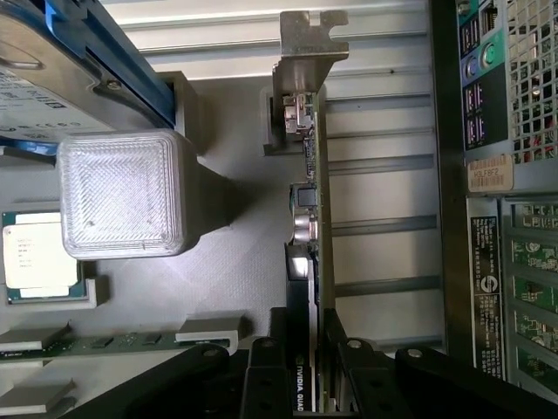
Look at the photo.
z offset the square silver CPU chip at pixel (39, 253) from the gpu at pixel (311, 219) = 49 millimeters
the square silver CPU chip at pixel (39, 253) to the gpu at pixel (311, 219) straight line = 162 millimeters
pixel (516, 181) camera range = 159 millimeters
pixel (411, 145) distance from viewpoint = 219 millimeters
estimated 3D distance, pixel (53, 322) to the memory stick at pixel (105, 345) = 39 millimeters
larger camera distance the memory stick at pixel (105, 345) or pixel (484, 30) = The memory stick at pixel (105, 345)
